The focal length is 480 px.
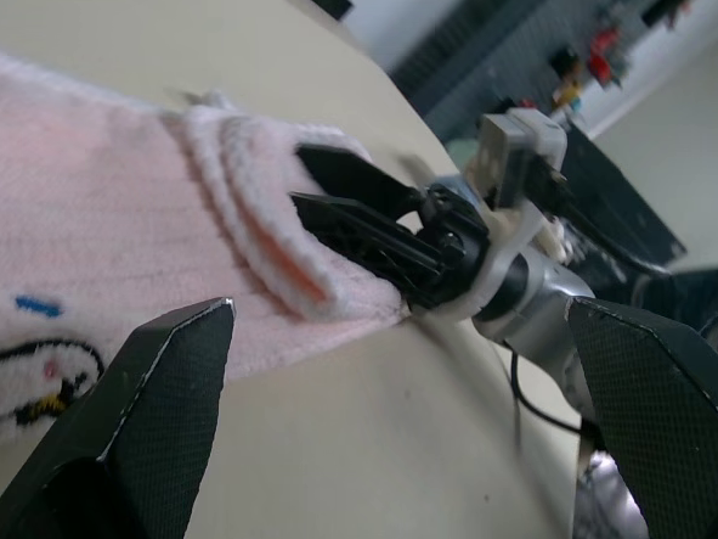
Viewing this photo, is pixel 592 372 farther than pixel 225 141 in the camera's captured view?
No

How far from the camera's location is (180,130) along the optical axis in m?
0.187

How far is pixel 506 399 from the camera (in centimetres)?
32.1

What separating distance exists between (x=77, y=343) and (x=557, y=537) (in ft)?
0.846

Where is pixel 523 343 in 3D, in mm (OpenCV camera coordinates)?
(98, 45, 285)

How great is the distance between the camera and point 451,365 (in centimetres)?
28.7

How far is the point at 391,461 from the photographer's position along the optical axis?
18.7cm

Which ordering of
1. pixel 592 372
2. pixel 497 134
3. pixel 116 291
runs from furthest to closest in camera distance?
pixel 497 134 > pixel 116 291 > pixel 592 372

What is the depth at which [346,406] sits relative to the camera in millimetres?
185

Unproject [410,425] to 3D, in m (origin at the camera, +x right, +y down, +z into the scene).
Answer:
(0.023, 0.069, 0.211)

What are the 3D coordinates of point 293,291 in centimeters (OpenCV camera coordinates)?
(-2.4, 0.8, 17.5)

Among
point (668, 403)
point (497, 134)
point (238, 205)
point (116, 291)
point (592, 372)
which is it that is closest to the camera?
point (668, 403)

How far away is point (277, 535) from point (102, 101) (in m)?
0.161

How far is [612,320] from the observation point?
0.279 ft

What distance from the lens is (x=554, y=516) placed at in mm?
268

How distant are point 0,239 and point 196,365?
0.245 ft

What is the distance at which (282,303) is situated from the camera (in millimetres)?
179

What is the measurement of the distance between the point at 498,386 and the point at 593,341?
24.8 cm

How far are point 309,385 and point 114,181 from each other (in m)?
0.097

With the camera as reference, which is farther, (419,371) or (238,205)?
(419,371)

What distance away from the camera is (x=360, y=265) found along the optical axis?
219 millimetres

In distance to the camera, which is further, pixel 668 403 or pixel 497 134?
pixel 497 134

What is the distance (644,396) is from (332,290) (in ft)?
0.375
